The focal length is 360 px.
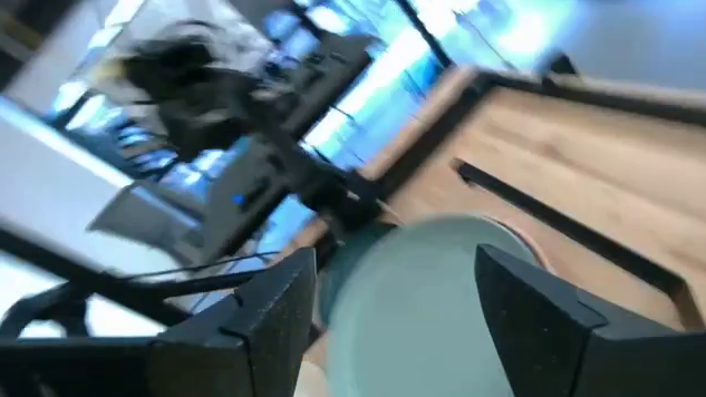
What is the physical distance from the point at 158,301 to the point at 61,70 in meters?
3.36

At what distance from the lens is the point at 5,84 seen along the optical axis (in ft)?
9.70

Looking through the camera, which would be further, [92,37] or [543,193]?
[92,37]

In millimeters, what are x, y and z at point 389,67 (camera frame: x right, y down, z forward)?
(322, -1139, 3141)

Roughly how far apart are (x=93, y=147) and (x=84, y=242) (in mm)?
849

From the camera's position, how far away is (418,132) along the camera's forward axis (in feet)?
2.52

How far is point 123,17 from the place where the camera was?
2.88 metres

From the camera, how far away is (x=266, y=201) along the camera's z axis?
39.21 inches

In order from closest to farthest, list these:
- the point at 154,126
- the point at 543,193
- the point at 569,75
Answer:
the point at 154,126, the point at 543,193, the point at 569,75

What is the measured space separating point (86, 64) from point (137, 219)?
195.7 centimetres

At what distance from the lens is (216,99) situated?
371mm

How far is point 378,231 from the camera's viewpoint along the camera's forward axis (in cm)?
65.5

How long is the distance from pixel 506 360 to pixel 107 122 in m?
3.81

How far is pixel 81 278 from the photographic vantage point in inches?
23.34

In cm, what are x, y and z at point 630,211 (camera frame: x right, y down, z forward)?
(30.4, 1.4, 38.5)

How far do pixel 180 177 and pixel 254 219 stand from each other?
109.59 inches

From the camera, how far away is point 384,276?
0.34m

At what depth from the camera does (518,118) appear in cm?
59.5

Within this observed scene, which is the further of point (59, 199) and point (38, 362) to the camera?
point (59, 199)

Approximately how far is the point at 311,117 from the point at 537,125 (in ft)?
1.83

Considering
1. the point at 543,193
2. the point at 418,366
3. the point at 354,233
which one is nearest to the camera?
the point at 418,366

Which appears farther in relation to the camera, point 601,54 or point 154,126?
point 601,54

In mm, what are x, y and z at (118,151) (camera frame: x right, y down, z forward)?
(-2091, -423, 3263)
